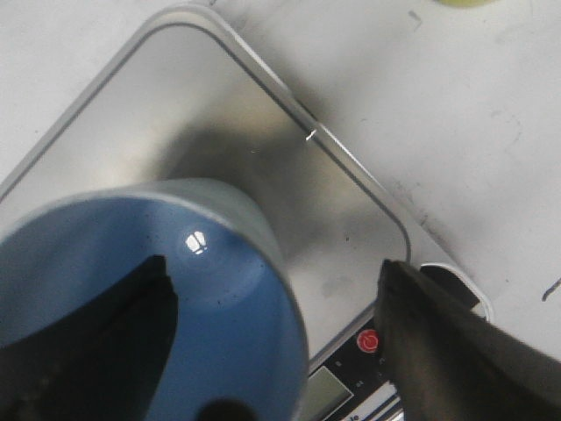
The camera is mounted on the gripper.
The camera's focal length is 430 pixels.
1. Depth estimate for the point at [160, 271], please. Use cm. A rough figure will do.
11 centimeters
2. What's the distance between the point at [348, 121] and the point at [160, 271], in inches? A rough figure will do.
5 inches
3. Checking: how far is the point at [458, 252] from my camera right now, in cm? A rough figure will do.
21 centimeters
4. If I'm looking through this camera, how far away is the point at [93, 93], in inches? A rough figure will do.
6 inches
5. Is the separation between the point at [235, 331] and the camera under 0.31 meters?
yes
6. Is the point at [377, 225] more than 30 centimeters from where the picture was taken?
no
